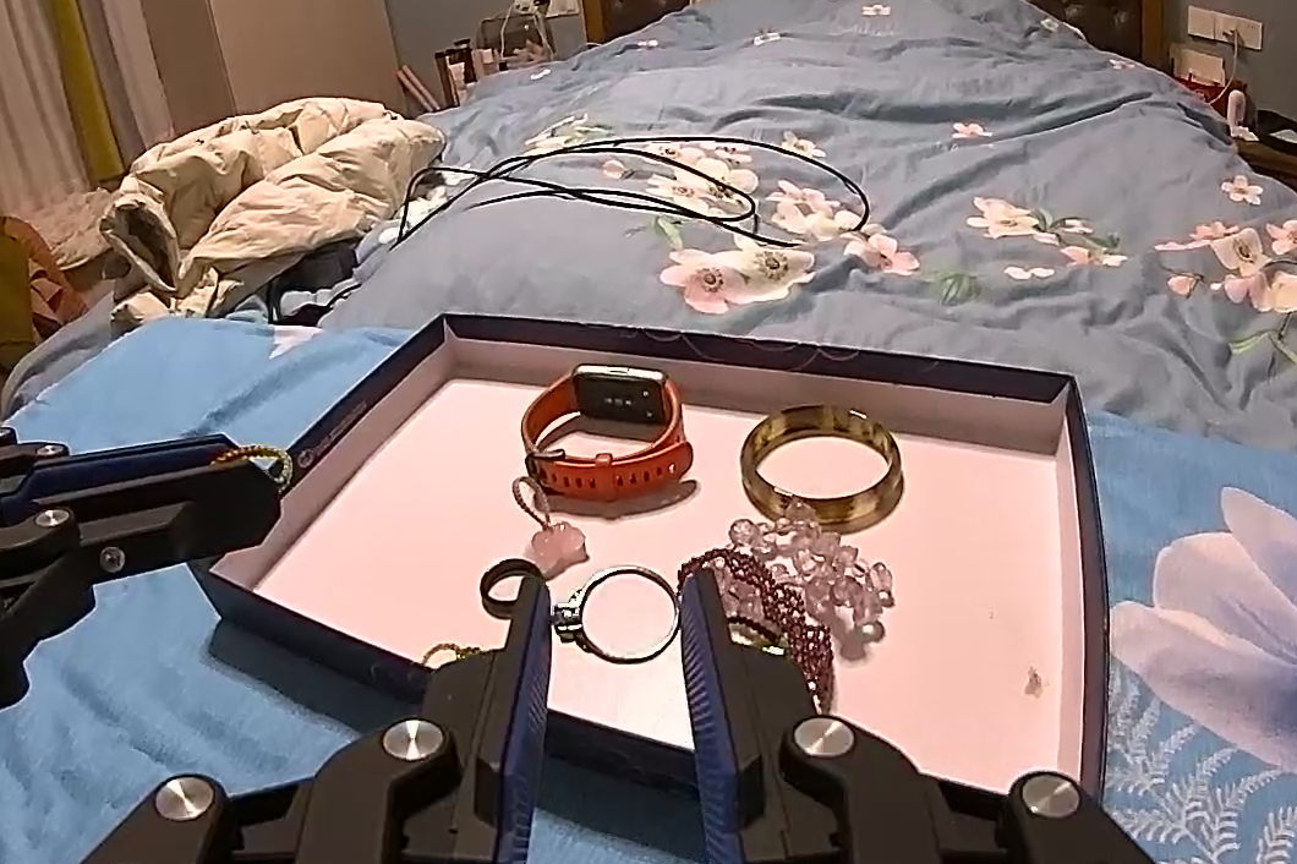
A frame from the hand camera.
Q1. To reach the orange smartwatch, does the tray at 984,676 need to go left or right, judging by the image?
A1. Left

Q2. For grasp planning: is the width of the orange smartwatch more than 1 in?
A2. Yes

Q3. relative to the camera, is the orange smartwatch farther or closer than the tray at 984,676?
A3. Farther

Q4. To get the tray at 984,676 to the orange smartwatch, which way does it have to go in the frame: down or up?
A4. Up

